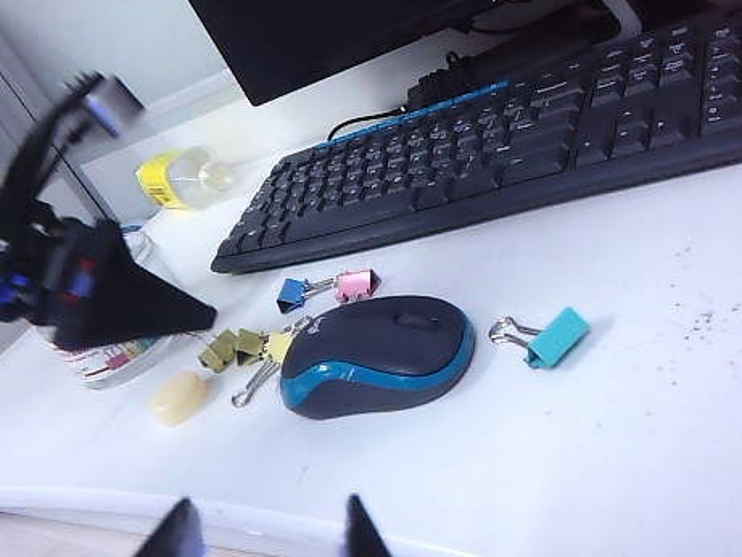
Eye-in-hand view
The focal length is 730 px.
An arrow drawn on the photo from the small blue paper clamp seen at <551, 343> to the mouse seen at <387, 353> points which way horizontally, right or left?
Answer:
left
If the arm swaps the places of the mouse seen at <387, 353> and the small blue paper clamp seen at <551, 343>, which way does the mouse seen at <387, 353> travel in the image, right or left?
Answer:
right
